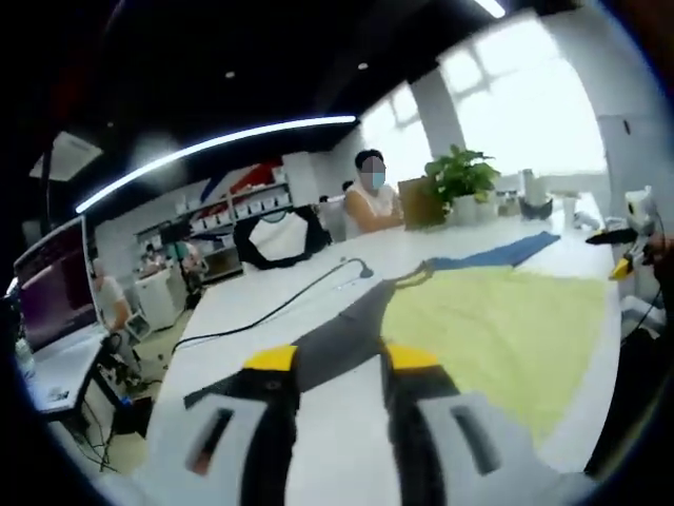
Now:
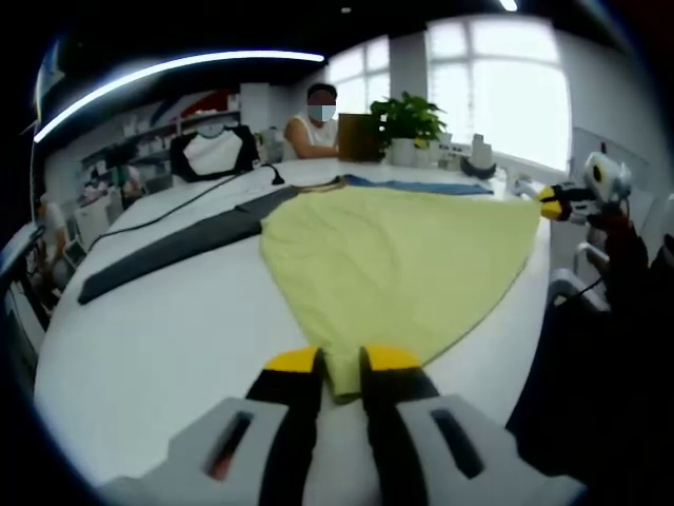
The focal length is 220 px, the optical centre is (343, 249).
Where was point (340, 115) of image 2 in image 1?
[399, 183]
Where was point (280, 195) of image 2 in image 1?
[379, 295]
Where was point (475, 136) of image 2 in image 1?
[524, 171]
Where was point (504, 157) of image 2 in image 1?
[548, 176]
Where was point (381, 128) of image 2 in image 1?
[440, 189]
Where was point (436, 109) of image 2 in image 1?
[486, 157]
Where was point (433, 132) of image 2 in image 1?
[489, 182]
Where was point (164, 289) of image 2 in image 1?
[310, 424]
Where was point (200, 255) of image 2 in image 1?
[332, 383]
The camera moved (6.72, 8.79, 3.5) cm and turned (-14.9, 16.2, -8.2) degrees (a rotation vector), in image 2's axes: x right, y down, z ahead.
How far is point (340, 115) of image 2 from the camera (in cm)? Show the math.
Same point in image 1: (399, 183)
Lens distortion: too large to triangulate
Depth ≈ 91.5 cm
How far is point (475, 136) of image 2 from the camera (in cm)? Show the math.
Same point in image 1: (524, 171)
Lens distortion: too large to triangulate
Depth ≈ 87.7 cm
